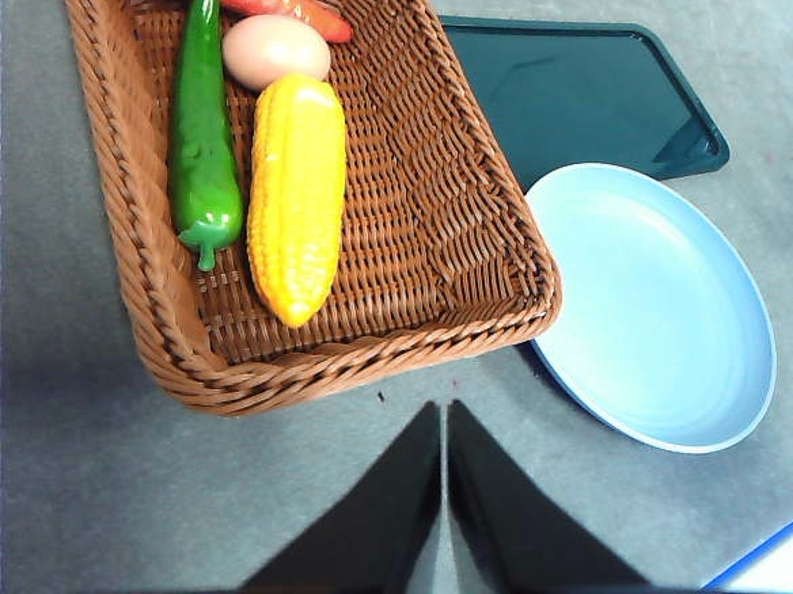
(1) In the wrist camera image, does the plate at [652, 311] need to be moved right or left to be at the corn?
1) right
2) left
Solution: 2
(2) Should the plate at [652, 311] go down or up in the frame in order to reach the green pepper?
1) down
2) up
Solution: 2
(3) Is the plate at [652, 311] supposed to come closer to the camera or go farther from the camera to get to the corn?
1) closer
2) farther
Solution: 1
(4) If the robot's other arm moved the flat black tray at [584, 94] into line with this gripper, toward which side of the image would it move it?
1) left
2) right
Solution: 1
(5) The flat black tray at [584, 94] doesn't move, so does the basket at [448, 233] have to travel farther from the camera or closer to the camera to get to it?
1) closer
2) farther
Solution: 2
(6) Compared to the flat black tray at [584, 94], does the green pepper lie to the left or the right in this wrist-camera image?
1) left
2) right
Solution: 1
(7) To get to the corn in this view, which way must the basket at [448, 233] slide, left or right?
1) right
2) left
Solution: 2
